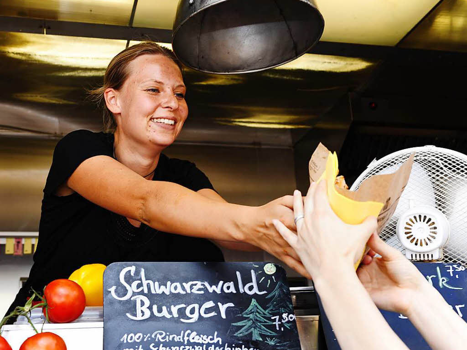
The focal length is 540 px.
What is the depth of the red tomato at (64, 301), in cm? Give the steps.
Edges: (63, 278), (63, 323)
Real size ~ 8.8 cm
Apparent size = 323 - 278 = 45 px
Depth = focal length * real size / apparent size = 540 * 8.8 / 45 = 105.6 cm
